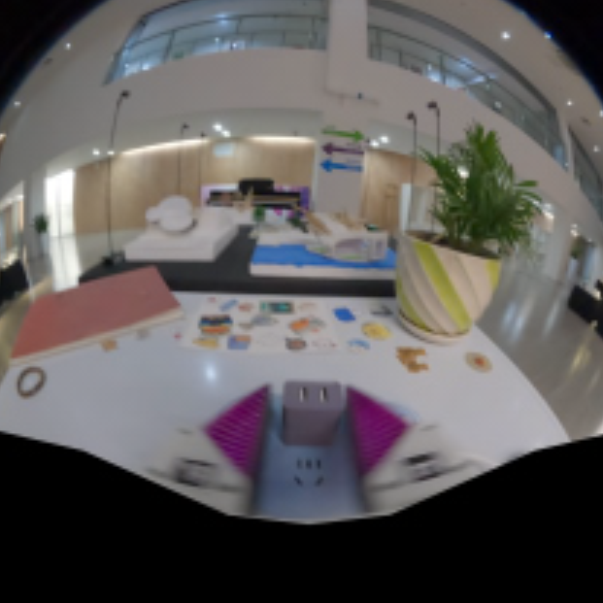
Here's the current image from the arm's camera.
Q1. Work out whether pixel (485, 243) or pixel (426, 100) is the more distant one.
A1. pixel (426, 100)

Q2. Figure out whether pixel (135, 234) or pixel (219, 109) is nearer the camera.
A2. pixel (219, 109)

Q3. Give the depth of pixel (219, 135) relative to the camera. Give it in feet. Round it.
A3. 13 feet

